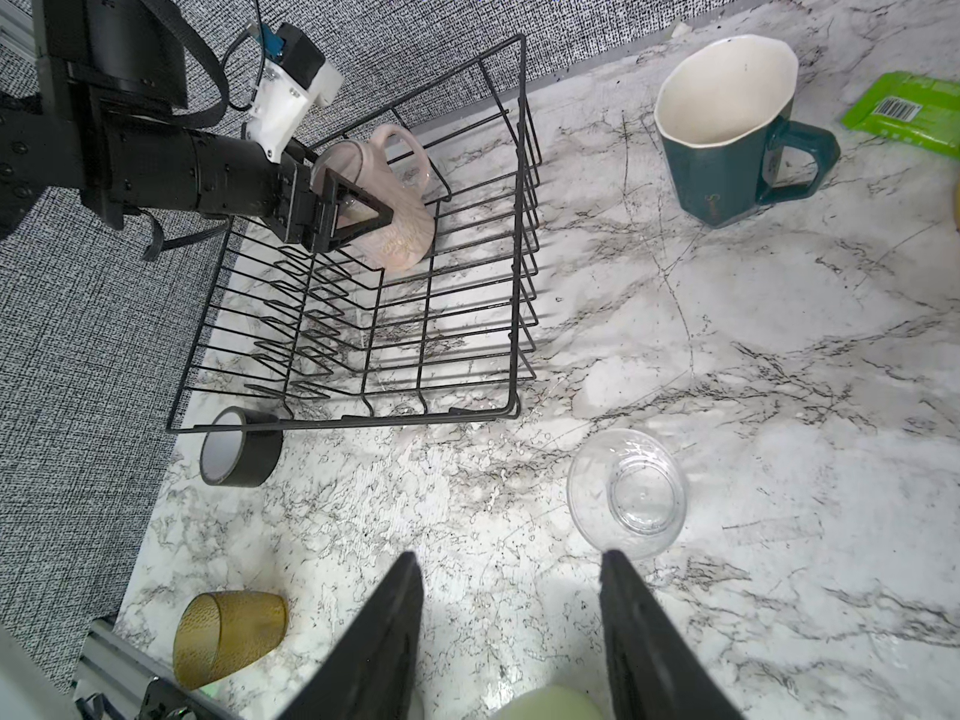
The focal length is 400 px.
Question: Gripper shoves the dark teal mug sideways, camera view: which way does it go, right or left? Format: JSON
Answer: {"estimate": "right"}

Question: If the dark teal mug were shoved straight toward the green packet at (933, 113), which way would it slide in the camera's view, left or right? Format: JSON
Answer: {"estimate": "right"}

